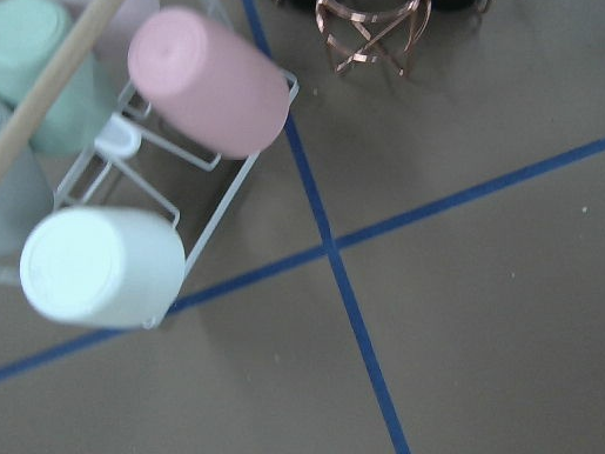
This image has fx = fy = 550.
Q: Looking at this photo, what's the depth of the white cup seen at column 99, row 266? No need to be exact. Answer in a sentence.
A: In camera coordinates, the white cup seen at column 99, row 266 has a depth of 29 centimeters.
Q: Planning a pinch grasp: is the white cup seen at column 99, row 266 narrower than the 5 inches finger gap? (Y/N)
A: Y
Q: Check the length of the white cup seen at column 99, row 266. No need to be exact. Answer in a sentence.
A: At full length, the white cup seen at column 99, row 266 measures close to 10 centimeters.
